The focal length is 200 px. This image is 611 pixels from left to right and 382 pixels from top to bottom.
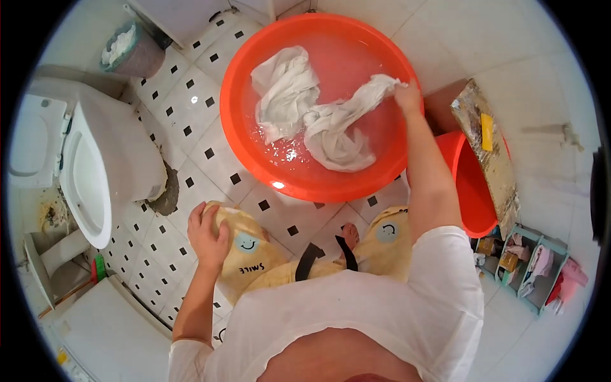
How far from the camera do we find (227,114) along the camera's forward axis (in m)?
0.536

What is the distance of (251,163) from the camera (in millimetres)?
576

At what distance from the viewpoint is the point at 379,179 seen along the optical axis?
0.680 metres

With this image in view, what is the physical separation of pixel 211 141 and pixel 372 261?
0.697m

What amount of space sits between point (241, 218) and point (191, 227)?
12.3 centimetres

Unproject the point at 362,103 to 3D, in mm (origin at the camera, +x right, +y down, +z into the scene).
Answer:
(185, -310, 586)

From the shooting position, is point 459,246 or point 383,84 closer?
point 459,246

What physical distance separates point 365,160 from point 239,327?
0.620 m

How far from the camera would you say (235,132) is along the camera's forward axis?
55.4 centimetres

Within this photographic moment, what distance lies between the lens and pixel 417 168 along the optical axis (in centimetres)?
31.6

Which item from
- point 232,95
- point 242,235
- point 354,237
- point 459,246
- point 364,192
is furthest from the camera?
point 354,237

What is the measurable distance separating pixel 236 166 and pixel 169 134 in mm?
371

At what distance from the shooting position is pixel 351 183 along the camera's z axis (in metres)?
0.659

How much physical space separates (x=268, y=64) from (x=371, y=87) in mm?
372

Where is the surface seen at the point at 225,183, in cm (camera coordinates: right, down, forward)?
(-32.0, -4.6, 71.1)

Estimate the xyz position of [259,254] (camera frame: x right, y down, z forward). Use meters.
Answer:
(-0.116, 0.141, 0.442)

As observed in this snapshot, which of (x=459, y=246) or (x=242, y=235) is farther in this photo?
(x=242, y=235)

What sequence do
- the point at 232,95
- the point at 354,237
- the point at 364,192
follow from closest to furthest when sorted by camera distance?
the point at 232,95
the point at 364,192
the point at 354,237

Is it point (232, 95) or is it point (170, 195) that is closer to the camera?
point (232, 95)

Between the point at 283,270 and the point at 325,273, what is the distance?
93 mm

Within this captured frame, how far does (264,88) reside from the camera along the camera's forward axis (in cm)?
60.3

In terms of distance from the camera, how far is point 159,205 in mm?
717

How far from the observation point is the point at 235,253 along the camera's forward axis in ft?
1.294
